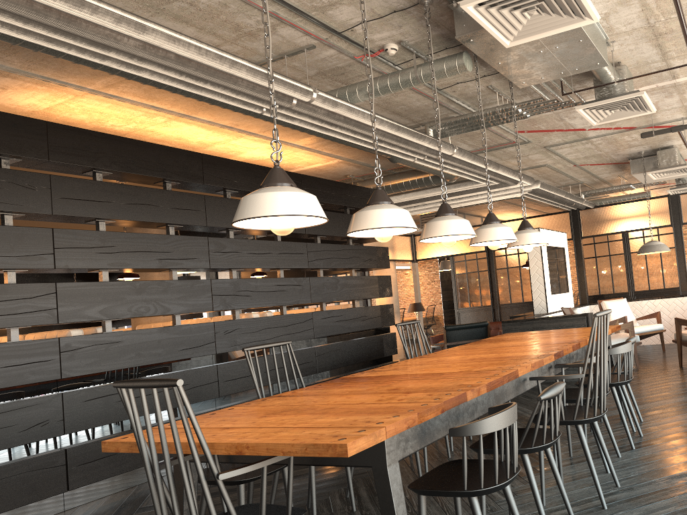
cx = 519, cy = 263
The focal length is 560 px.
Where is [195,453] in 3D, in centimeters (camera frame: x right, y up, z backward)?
(-100, -59, -172)

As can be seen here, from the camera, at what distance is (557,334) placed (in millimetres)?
4705

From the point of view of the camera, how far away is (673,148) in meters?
8.20

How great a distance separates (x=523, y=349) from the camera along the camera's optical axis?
383 cm

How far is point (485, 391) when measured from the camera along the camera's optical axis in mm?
2496

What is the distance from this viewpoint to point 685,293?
1049 centimetres

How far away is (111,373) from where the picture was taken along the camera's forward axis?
424 centimetres

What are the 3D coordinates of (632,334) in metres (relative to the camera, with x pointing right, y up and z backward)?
(1.49, -0.96, -7.44)

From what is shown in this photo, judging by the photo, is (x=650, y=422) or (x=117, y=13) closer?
(x=117, y=13)

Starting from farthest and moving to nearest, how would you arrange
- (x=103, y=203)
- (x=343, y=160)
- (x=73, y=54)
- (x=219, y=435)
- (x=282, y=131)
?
(x=343, y=160) → (x=282, y=131) → (x=103, y=203) → (x=73, y=54) → (x=219, y=435)

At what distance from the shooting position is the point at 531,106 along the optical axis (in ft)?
17.2

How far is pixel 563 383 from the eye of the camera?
2.79 m

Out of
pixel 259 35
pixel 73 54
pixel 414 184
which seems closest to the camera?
pixel 73 54

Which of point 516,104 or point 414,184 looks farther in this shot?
point 414,184

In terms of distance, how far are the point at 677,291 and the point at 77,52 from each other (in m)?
10.4

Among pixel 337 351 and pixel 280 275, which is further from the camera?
pixel 337 351

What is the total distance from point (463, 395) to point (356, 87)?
303 cm

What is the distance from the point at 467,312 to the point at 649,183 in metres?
5.56

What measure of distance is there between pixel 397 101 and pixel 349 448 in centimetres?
425

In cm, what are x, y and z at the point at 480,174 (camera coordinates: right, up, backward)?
(-51, 112, -698)

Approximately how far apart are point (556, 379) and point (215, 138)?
15.8 ft

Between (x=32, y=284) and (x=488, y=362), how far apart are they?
10.5ft

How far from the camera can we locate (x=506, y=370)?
2.86 meters
